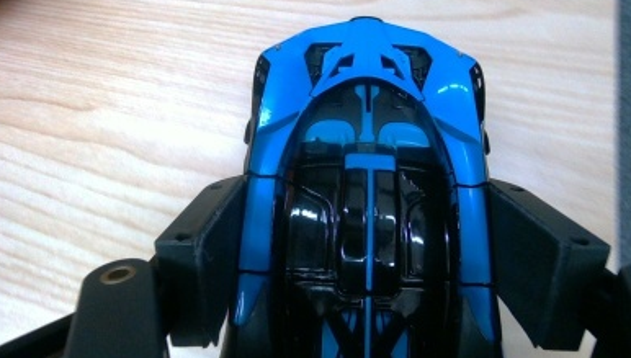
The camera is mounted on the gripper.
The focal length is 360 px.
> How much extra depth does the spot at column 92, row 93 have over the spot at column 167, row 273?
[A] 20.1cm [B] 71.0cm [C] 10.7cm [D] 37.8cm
C
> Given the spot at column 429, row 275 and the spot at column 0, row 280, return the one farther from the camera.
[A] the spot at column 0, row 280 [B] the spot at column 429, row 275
A
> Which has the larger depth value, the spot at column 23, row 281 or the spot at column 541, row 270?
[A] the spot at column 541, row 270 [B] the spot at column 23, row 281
B
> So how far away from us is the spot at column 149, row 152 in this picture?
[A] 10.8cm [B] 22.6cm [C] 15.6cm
C
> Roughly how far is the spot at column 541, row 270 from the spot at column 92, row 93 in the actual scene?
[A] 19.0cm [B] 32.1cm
A
